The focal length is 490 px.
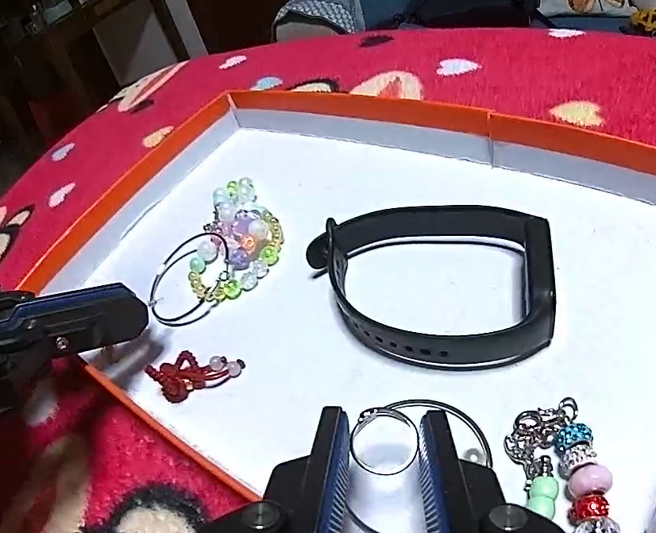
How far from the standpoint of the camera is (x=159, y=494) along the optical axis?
0.157m

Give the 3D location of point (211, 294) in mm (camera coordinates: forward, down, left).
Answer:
(218, 12, 53)

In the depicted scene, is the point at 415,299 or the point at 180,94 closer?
the point at 415,299

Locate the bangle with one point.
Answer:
(458, 419)

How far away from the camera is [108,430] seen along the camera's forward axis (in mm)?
184

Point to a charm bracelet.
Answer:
[568,468]

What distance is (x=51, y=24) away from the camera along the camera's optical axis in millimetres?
1921

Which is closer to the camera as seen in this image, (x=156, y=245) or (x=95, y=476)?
(x=95, y=476)

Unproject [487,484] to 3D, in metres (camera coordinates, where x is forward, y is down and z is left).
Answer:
(0.088, 0.044, -0.032)

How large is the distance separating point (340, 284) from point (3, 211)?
0.419m

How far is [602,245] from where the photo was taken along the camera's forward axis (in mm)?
176

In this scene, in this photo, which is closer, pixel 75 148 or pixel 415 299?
pixel 415 299

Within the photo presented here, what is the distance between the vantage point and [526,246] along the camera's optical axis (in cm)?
16.0

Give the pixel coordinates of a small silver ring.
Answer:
(379, 446)

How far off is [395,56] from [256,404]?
0.306 meters

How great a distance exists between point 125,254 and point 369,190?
14.2cm

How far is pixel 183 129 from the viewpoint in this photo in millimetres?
294

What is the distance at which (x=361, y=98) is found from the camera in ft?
0.835

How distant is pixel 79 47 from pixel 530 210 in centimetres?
313.8

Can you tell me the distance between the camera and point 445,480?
89 mm
